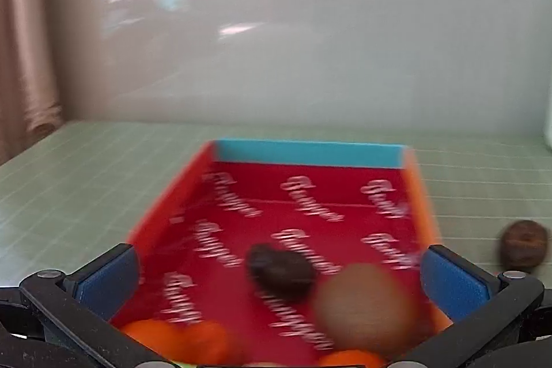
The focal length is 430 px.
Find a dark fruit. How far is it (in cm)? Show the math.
Location: (280, 273)
Edge pixels: (271, 295), (287, 250)
Apparent size = √((287 - 271)² + (295 - 250)²) = 48 px
Real size ≈ 2.9 cm
Depth = focal length · real size / apparent size = 430 · 2.9 / 48 = 26.0 cm
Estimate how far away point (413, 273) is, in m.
0.280
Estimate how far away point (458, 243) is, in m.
0.311
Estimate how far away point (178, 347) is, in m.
0.184
